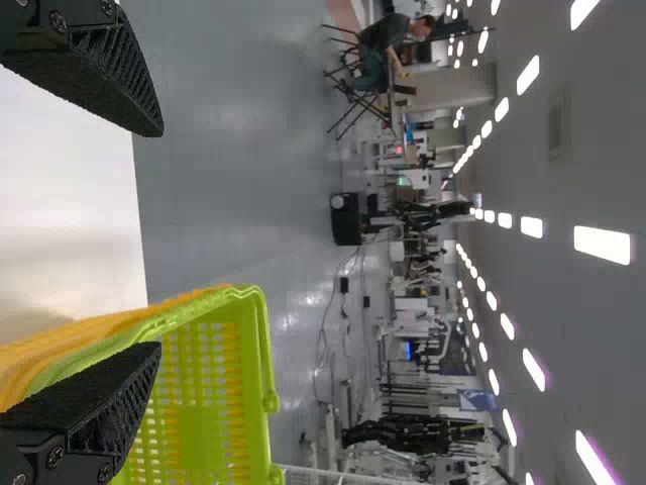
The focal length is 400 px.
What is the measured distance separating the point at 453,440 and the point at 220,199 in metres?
3.515

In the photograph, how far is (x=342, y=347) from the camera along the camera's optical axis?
4718 millimetres

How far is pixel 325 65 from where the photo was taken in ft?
14.620

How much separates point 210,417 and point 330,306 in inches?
153.36

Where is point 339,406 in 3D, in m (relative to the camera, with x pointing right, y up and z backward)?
(0.197, -1.896, -4.461)

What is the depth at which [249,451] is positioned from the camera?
1.403 ft

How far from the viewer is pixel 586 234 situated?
4.030 metres

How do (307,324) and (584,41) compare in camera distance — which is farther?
(584,41)

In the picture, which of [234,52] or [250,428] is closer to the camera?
[250,428]

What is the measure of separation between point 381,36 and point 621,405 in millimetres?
4193

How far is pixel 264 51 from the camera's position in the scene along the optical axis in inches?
112.27

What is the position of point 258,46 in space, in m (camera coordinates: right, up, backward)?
(-0.443, 1.341, -2.758)

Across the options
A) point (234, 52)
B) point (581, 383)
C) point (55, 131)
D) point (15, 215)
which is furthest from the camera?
point (581, 383)

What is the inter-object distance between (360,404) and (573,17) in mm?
5330

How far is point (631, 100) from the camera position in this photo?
3.170 meters

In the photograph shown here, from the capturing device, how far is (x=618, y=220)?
3.443 meters

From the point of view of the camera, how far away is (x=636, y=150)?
3120 millimetres

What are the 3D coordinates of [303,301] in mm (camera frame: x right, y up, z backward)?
(-162, -539, -3405)

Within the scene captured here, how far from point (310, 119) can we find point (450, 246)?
4.920 m

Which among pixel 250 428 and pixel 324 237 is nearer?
pixel 250 428

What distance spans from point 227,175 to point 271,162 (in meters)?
0.680

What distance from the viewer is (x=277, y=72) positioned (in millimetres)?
3070

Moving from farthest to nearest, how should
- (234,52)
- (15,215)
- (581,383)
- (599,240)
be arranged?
(581,383)
(599,240)
(234,52)
(15,215)
